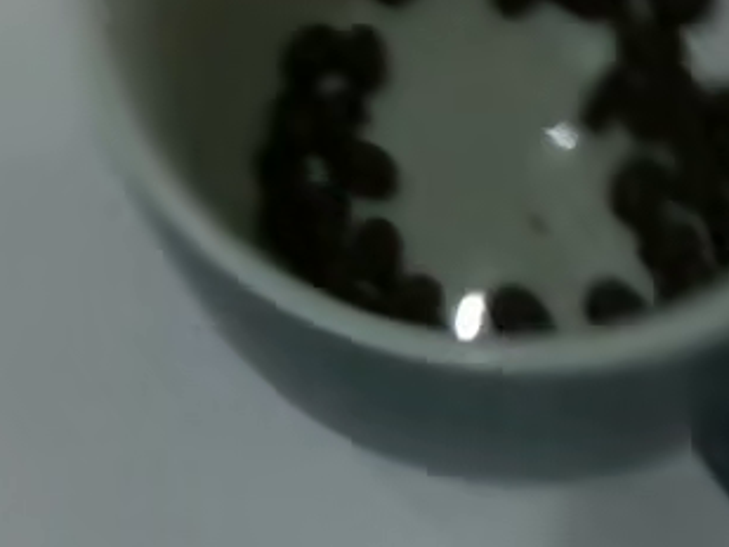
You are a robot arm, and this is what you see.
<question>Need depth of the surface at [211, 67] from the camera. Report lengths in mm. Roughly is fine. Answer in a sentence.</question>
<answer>Along the camera's viewing axis, the surface at [211, 67] is 223 mm out.</answer>
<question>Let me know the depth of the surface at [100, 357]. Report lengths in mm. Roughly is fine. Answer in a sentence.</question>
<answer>In camera coordinates, the surface at [100, 357] has a depth of 219 mm.</answer>
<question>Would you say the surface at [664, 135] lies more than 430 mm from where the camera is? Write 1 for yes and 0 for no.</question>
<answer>0</answer>
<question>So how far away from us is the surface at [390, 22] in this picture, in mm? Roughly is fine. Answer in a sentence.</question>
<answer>The distance between the camera and the surface at [390, 22] comes out to 222 mm.</answer>
